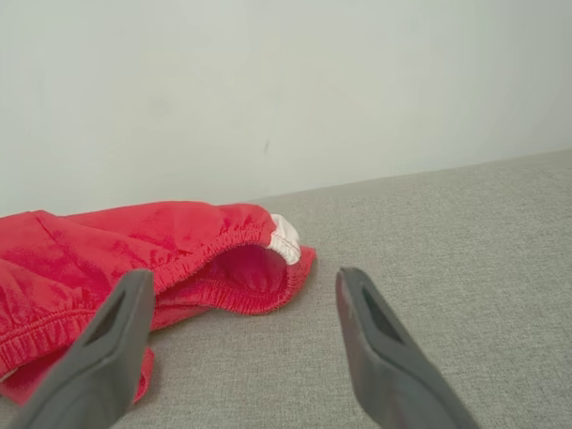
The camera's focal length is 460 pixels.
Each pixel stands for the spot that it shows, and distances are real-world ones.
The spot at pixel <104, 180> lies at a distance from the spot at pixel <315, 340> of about 449 millimetres.
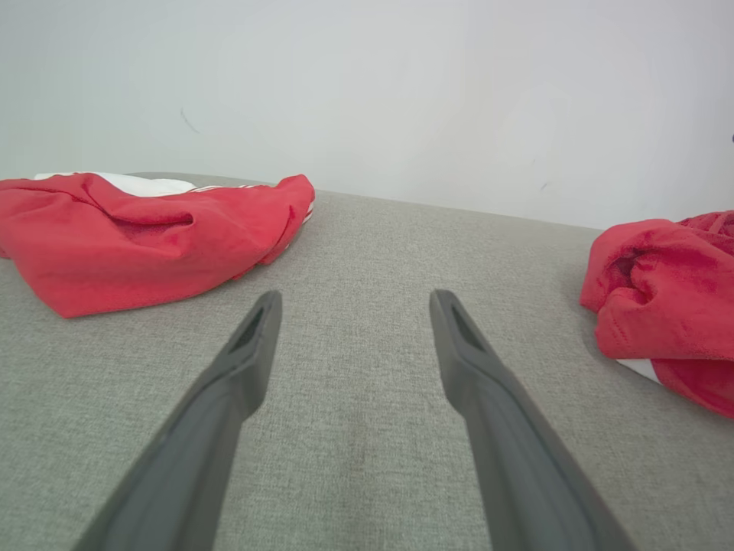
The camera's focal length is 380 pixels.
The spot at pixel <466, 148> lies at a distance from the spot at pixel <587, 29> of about 207 millimetres.
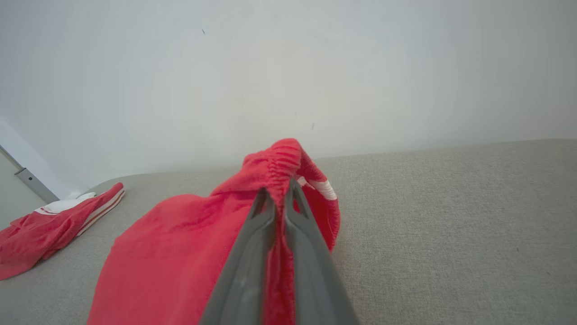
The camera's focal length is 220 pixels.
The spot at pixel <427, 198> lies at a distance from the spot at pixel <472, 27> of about 303 millimetres.
